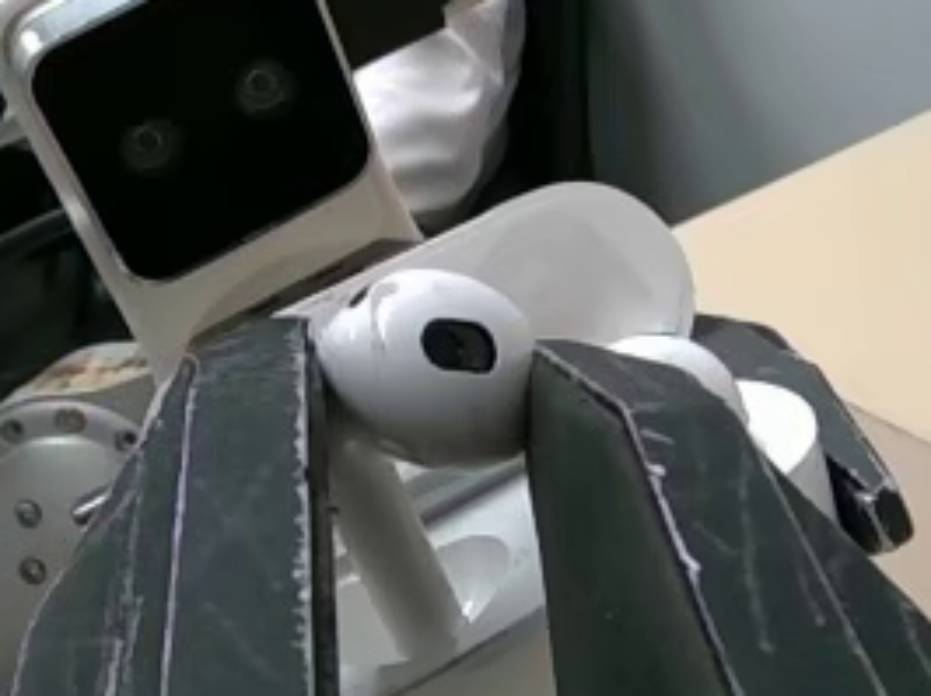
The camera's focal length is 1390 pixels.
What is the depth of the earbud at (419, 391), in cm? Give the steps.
Physical span ≈ 1.4 cm
Edge pixels: (412, 461), (433, 270)
Apparent span = √((433 − 412)² + (461 − 270)²) = 192 px
Distance from the camera = focal length × physical span / apparent span = 1390 × 1.4 / 192 = 10.1 cm
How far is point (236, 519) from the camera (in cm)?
6.9
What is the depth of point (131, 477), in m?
0.076
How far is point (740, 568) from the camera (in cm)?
6.7
